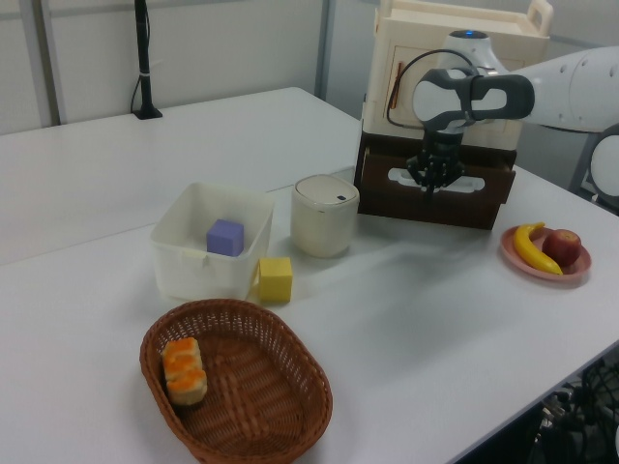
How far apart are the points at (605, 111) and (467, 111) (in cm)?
21.6
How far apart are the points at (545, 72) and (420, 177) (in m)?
0.44
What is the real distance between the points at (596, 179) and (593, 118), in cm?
11.3
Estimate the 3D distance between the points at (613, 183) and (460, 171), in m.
0.56
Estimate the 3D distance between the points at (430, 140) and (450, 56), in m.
0.17
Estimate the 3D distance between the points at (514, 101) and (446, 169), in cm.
38.2
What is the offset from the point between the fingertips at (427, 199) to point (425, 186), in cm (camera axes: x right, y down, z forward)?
-1.0, -2.7, -2.9
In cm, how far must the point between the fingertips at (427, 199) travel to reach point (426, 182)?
5.4
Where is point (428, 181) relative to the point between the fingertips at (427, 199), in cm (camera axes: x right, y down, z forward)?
-0.5, -3.6, -4.3
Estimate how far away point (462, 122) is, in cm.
98.6
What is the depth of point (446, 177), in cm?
123.2
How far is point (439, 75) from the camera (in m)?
0.95
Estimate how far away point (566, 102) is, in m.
0.77
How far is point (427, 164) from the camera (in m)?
1.20
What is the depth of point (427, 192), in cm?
123.7
